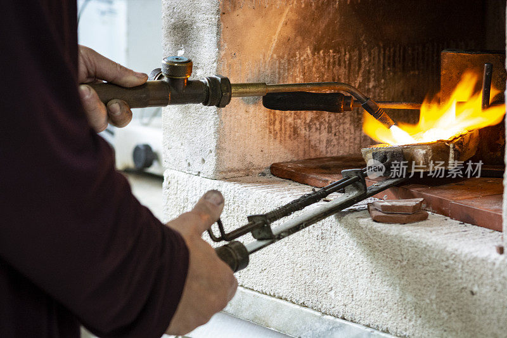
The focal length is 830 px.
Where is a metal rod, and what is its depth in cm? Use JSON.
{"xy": [321, 213], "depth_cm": 83.6}
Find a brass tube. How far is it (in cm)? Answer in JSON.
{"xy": [293, 87], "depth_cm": 98.5}
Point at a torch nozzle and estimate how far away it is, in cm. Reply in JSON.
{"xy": [378, 113], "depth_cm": 104.6}
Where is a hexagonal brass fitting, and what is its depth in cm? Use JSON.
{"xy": [218, 91], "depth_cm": 88.5}
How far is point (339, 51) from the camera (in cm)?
114.0
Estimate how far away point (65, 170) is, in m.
0.604
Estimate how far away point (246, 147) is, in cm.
108.7
